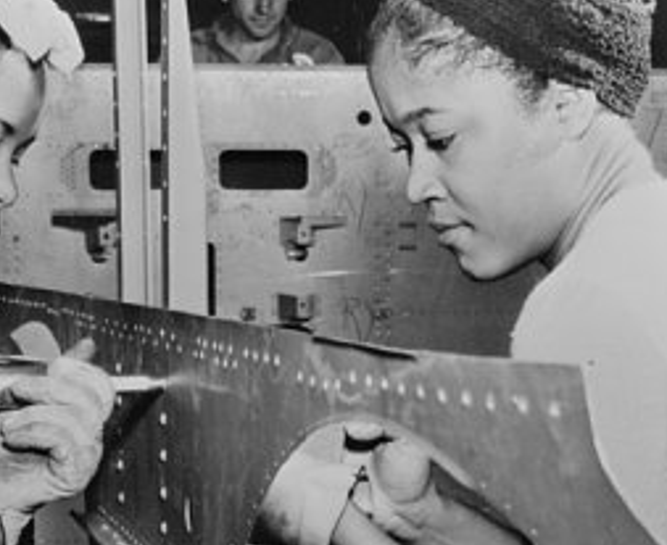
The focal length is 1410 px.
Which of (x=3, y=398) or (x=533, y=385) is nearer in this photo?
(x=533, y=385)

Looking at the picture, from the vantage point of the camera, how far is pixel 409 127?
3.46 ft

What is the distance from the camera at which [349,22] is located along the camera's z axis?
4.83ft

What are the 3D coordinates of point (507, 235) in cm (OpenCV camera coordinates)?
(13, -3, 105)

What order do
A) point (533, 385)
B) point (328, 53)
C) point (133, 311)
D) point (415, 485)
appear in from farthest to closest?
point (328, 53)
point (133, 311)
point (415, 485)
point (533, 385)

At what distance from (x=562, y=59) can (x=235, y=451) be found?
0.37m

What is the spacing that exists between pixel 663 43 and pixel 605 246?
236 millimetres

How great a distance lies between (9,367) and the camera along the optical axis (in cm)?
109

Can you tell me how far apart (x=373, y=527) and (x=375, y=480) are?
0.10 ft

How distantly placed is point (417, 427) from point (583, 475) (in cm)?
9

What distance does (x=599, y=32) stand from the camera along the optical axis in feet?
3.43

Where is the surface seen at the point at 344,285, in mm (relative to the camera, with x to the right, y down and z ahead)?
(9, 12, 1288)

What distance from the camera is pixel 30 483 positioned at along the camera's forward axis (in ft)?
3.80

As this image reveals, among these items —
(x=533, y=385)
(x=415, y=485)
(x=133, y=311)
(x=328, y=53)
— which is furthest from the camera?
(x=328, y=53)

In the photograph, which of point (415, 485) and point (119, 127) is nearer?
point (415, 485)

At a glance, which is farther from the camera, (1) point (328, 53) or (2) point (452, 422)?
(1) point (328, 53)

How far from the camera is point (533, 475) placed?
0.74 m

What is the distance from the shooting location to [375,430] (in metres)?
0.88

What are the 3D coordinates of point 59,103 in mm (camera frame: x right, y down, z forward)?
(-263, -162, 1342)

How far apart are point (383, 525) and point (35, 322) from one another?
0.53 meters

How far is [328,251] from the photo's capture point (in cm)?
130

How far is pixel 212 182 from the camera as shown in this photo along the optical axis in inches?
52.2
